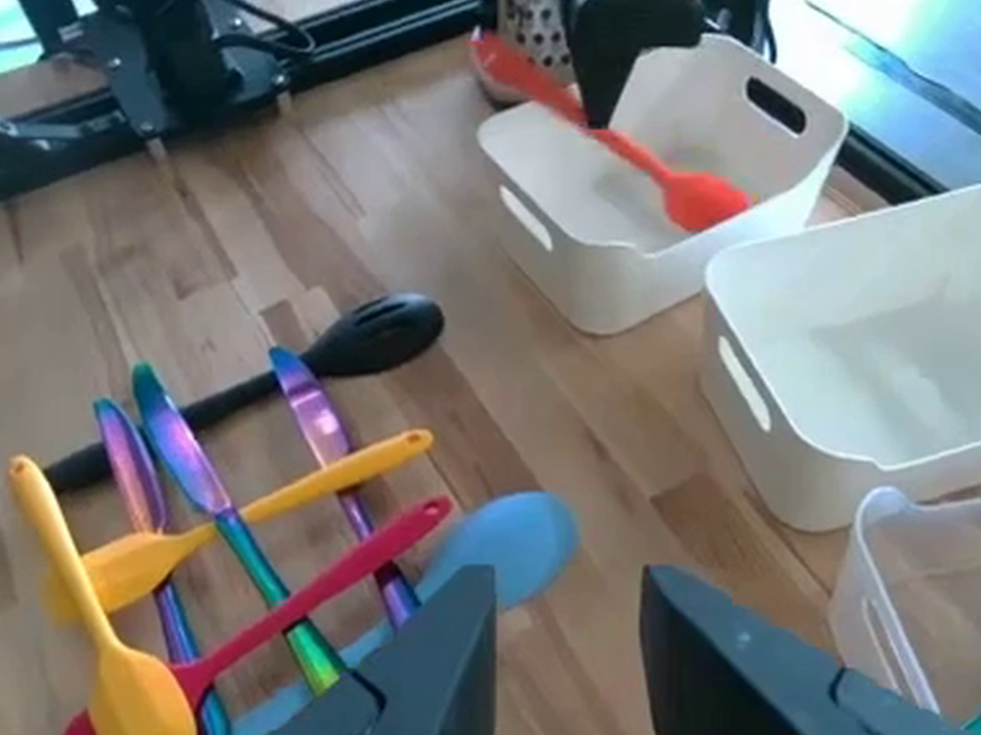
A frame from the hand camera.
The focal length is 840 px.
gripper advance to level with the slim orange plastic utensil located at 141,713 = 20cm
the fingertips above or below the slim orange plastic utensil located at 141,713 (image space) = above
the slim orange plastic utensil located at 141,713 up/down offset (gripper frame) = 18cm down
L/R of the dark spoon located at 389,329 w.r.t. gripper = left
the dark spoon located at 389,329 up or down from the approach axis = down
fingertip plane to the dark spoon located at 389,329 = 41cm
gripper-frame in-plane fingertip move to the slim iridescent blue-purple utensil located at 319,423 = 11cm left / 10cm down
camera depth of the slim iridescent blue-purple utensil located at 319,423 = 48cm
